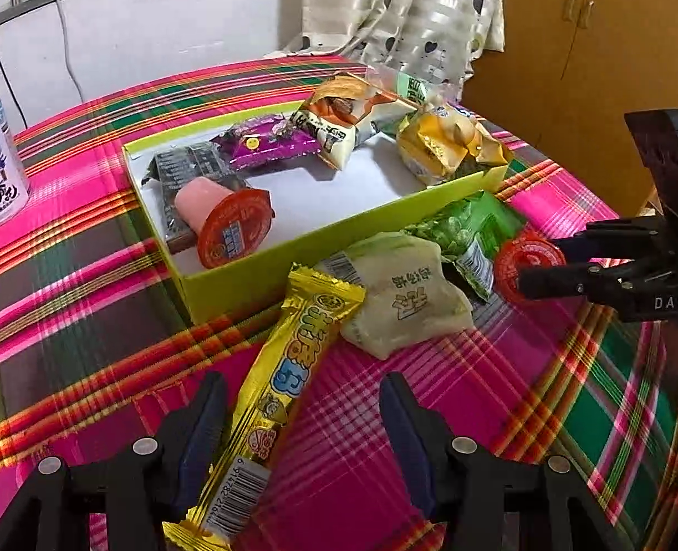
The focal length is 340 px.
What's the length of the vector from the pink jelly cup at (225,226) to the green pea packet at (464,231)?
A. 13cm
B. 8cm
A
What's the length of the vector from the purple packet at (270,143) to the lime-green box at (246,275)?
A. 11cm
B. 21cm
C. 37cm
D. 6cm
A
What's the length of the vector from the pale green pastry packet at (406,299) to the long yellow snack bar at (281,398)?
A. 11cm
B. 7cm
B
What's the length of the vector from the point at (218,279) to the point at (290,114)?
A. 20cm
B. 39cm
A
